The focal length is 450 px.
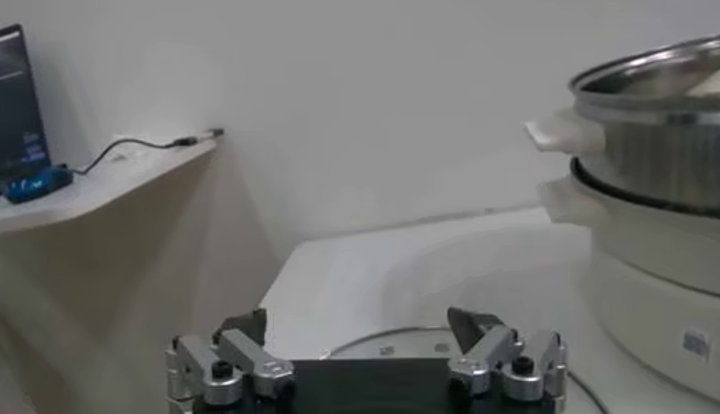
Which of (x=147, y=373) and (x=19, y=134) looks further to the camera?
(x=147, y=373)

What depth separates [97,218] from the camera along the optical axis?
827 millimetres

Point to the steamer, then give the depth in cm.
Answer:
[682, 213], 28.4 cm

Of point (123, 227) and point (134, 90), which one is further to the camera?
point (123, 227)

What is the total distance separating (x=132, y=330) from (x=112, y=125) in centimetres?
42.0

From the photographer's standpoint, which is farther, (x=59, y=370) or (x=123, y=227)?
(x=59, y=370)

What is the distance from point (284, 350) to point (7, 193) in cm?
37.9

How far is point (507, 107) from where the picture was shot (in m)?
0.671

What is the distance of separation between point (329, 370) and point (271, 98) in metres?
0.601

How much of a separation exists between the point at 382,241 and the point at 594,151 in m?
0.405

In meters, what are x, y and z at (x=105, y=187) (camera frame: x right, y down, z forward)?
(-0.300, -0.023, 0.513)

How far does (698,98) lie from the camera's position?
10.20 inches

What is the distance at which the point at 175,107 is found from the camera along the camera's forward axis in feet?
2.440

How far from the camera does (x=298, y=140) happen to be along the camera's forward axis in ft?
2.402

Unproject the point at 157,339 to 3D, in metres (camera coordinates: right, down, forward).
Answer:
(-0.416, 0.271, 0.900)

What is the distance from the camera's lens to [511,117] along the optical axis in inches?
26.58

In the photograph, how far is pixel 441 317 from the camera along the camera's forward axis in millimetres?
486

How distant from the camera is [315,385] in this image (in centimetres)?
16.9
